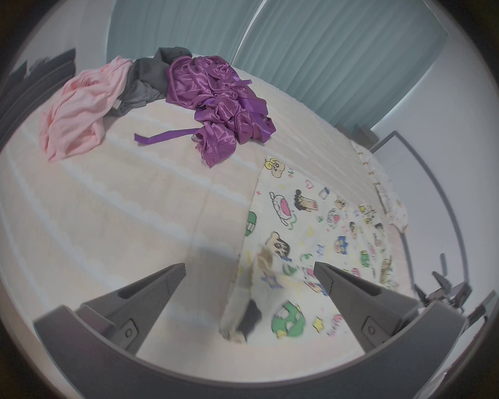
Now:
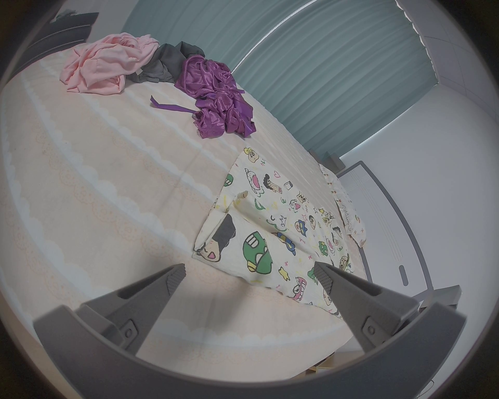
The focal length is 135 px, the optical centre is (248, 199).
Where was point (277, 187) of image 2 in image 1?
[312, 202]
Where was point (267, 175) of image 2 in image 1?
[297, 191]
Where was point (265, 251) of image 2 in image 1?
[297, 318]
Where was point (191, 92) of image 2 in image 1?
[186, 104]
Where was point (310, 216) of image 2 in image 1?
[351, 222]
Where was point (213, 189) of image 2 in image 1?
[233, 242]
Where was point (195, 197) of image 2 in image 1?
[213, 263]
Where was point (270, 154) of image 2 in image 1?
[297, 154]
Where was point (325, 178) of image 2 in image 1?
[360, 157]
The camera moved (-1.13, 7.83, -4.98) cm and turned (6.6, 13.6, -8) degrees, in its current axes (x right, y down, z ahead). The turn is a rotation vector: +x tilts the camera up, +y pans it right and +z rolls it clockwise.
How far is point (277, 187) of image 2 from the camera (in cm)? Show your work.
In image 1: (312, 202)
Lens distortion: small
With the camera's turn undone = (312, 202) rotated by (-6.6, -13.6, 8) degrees = (275, 223)
Disparity in y = 223 − 187 = 36 px
Pixels from centre = 223 − 199 = 24 px
Depth = (focal length × move down − pixels from centre × move ahead) ÷ disparity = (135 × 7.83 − 24 × (-4.98)) ÷ 36 = (1057.05 − (-119.52)) ÷ 36 = 1176.57 ÷ 36 = 32.7 cm
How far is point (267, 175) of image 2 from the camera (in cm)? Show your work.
In image 1: (297, 191)
Lens distortion: small
With the camera's turn undone = (297, 191) rotated by (-6.6, -13.6, 8) degrees = (263, 211)
Disparity in y = 211 − 175 = 36 px
Pixels from centre = 211 − 199 = 12 px
Depth = (focal length × move down − pixels from centre × move ahead) ÷ disparity = (135 × 7.83 − 12 × (-4.98)) ÷ 36 = (1057.05 − (-59.76)) ÷ 36 = 1116.81 ÷ 36 = 31.0 cm
